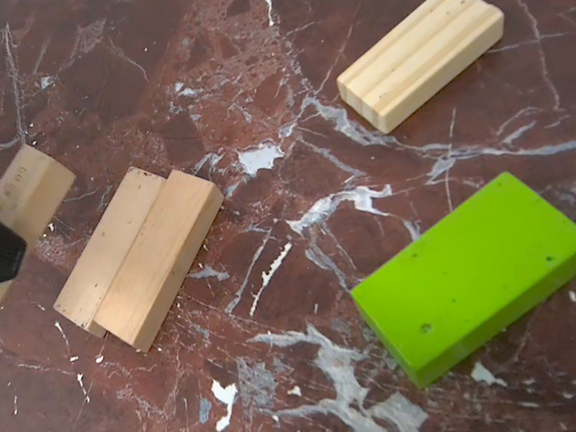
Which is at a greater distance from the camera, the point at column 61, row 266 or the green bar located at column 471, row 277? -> The point at column 61, row 266.
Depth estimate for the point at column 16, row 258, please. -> 17.7 centimetres.
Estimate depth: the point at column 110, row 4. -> 32.9 centimetres.
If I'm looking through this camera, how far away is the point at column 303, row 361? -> 20.3 centimetres.
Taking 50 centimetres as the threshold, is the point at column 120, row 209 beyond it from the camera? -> Nope.
